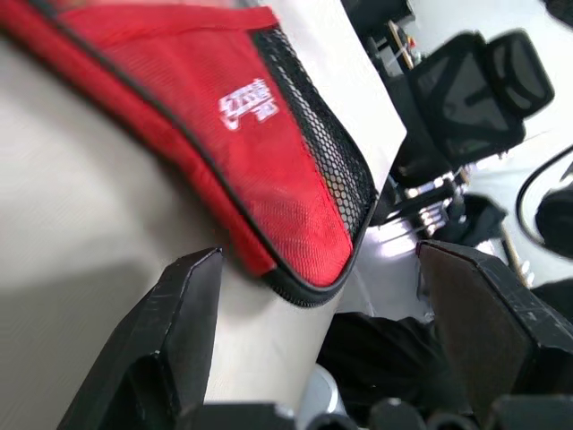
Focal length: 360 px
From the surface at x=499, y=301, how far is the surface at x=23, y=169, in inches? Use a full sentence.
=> The segment joining the surface at x=499, y=301 and the surface at x=23, y=169 has a length of 4.5 in.
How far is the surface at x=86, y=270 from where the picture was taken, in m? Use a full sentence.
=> Along the camera's viewing axis, the surface at x=86, y=270 is 0.090 m out.
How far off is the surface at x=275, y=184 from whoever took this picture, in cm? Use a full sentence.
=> The distance from the camera to the surface at x=275, y=184 is 13.9 cm.
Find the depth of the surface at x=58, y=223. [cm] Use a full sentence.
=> The depth of the surface at x=58, y=223 is 8.9 cm.
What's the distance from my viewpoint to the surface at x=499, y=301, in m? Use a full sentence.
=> Measured from the camera, the surface at x=499, y=301 is 0.068 m away.
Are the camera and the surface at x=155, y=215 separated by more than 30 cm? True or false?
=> False.
